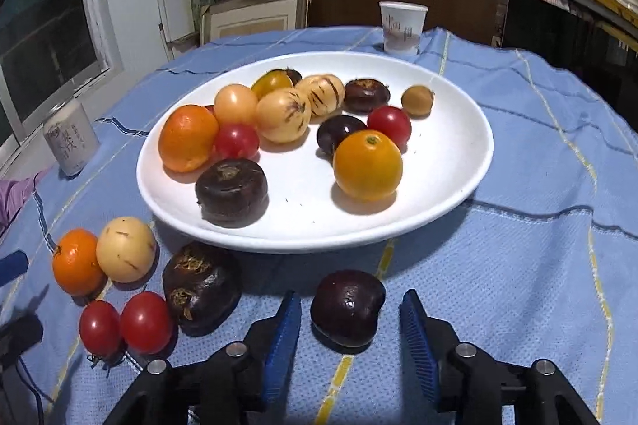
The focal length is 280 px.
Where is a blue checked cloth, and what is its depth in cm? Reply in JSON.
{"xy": [570, 258], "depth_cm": 13.0}
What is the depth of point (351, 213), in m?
0.15
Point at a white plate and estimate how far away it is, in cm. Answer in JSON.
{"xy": [447, 159], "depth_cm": 17.5}
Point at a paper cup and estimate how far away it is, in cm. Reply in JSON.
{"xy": [402, 20], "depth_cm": 31.3}
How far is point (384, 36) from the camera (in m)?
0.35
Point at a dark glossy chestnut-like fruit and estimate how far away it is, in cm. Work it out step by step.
Location: (349, 299)
Edge pixels: (314, 298), (378, 316)
Span in the image = √((378 - 314)² + (316 - 298)²) = 66 px
Physical span ≈ 2.7 cm
Distance = focal length × physical span / span in the image = 280 × 2.7 / 66 = 11.5 cm
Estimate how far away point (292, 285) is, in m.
0.13
